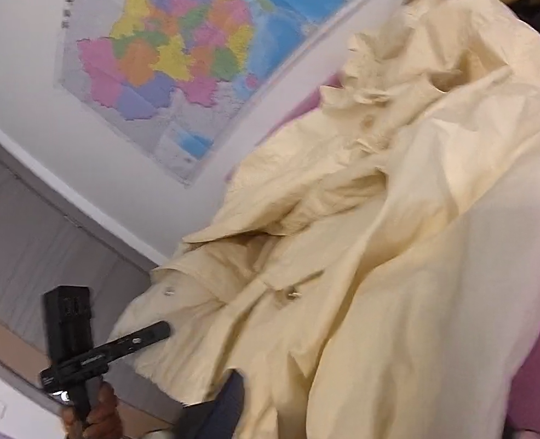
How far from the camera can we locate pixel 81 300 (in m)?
0.302

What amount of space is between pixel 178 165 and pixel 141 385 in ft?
3.350

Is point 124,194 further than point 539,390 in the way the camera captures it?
Yes

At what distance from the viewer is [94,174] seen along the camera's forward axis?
4.318 ft

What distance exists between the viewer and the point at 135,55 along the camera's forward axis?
71.3 cm

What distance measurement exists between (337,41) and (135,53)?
49.4 cm

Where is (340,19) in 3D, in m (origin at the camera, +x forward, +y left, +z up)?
(0.472, -0.092, 0.333)

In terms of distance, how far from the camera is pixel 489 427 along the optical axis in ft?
0.182

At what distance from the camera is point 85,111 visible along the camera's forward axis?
97.6cm

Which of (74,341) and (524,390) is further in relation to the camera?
(74,341)

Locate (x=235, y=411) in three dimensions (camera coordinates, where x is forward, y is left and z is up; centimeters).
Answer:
(9.4, 1.4, -6.0)

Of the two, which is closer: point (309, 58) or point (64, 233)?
point (309, 58)

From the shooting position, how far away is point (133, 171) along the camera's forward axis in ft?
3.788

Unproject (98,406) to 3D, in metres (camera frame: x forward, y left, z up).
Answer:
(0.274, 0.188, -0.175)

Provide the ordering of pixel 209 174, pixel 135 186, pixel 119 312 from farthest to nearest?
pixel 119 312 > pixel 135 186 > pixel 209 174

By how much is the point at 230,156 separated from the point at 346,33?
47.2 cm

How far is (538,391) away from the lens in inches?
2.99

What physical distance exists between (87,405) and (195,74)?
2.170 feet

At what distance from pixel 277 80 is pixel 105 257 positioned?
4.350 ft

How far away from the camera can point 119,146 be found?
41.74 inches

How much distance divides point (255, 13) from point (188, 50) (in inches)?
7.51

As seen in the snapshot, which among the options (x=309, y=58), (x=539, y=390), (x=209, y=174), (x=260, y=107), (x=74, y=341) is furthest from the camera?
(x=209, y=174)

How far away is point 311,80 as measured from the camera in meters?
0.596
